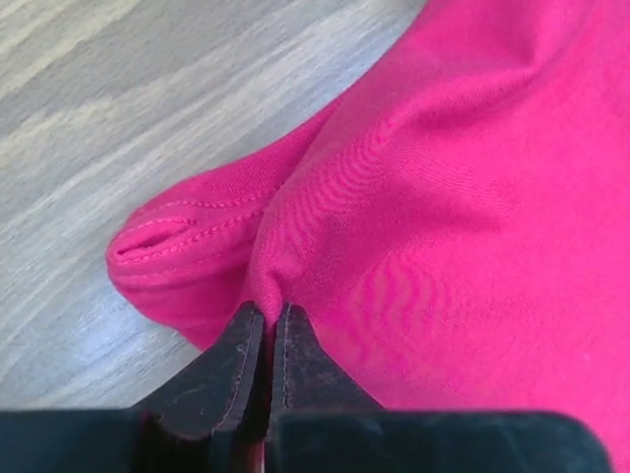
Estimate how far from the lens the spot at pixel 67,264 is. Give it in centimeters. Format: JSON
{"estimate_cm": 17.6}
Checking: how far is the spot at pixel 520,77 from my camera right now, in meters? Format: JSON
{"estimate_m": 0.156}
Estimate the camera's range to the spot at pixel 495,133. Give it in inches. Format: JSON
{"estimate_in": 6.9}
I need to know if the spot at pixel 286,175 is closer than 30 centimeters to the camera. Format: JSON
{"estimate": true}
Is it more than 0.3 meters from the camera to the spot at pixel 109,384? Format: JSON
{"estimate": false}
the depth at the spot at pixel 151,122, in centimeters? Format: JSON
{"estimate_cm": 18.1}
